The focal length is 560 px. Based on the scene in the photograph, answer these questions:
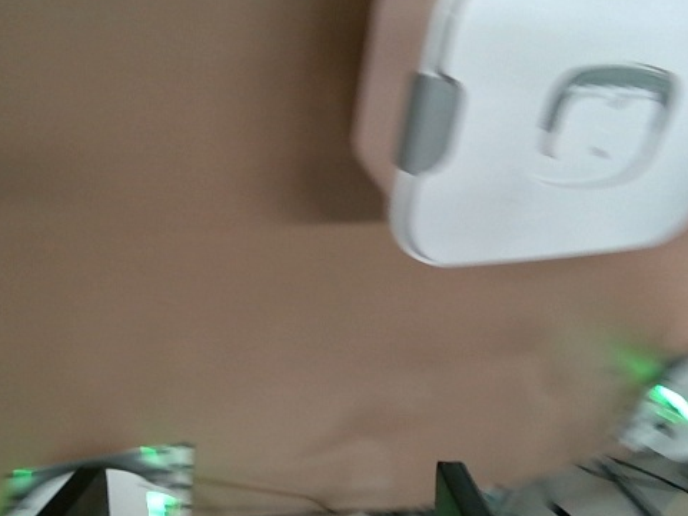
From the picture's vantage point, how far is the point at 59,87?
1.339 ft

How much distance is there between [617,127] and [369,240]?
0.260 meters

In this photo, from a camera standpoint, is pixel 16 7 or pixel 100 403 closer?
pixel 16 7

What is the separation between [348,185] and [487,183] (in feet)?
0.569

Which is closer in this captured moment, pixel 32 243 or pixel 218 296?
pixel 32 243

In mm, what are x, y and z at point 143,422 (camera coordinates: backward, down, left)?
(-618, 188, 230)

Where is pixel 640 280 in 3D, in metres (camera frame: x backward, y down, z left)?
(-0.849, 0.034, -0.440)

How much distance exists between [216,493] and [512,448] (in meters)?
0.526

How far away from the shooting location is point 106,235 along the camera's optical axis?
0.485 metres

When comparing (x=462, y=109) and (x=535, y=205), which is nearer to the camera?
(x=462, y=109)

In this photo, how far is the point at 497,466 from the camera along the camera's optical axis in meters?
0.995

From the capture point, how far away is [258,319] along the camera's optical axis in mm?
603

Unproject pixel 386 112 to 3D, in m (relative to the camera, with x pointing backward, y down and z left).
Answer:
(-0.419, -0.109, -0.032)

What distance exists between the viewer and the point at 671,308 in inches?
36.57

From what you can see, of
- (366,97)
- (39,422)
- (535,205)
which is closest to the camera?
(535,205)

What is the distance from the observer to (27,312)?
49.2cm

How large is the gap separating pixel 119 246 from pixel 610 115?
1.387 feet

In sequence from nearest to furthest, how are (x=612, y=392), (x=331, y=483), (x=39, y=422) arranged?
(x=39, y=422) → (x=331, y=483) → (x=612, y=392)

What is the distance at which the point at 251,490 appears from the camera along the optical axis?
762mm

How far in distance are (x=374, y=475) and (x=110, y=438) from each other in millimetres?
418

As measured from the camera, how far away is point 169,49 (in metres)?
0.426

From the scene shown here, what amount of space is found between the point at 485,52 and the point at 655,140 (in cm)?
20.1

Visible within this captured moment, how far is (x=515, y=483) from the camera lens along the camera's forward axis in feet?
3.481
